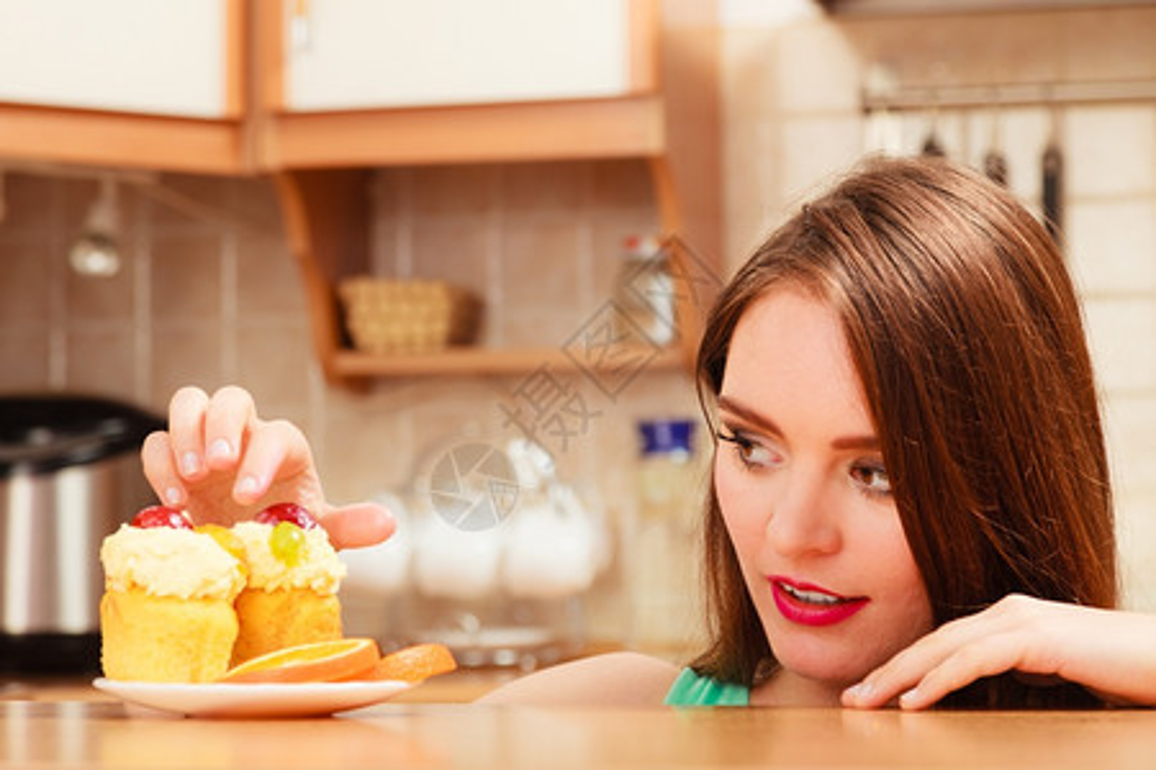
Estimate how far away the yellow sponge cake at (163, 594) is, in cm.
79.3
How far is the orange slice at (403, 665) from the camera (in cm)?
79.6
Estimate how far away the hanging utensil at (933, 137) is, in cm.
223.2
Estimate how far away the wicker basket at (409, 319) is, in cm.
228.3
